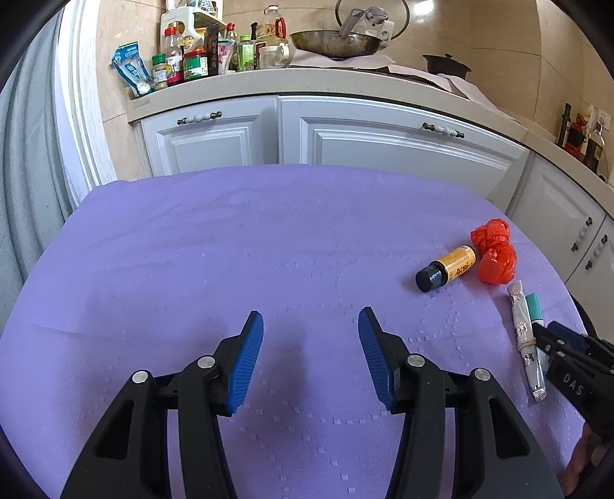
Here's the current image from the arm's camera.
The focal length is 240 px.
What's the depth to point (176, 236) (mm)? 222
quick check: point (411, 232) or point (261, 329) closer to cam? point (261, 329)
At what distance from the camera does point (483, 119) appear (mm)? 435
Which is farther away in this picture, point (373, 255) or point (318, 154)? point (318, 154)
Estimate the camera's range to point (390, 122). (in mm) 448
